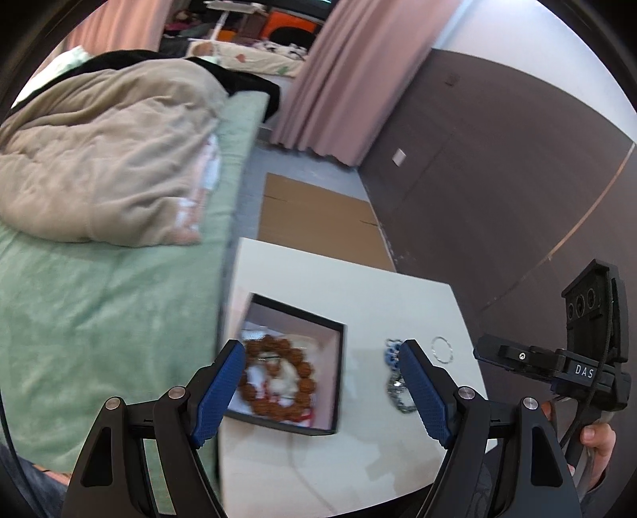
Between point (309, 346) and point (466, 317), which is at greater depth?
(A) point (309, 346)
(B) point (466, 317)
B
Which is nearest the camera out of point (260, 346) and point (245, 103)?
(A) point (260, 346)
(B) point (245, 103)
A
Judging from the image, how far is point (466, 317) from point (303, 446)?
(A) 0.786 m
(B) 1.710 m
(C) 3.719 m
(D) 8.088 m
A
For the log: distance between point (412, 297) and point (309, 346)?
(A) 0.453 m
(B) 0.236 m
B
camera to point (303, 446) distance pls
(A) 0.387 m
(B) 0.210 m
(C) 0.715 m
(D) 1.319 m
B
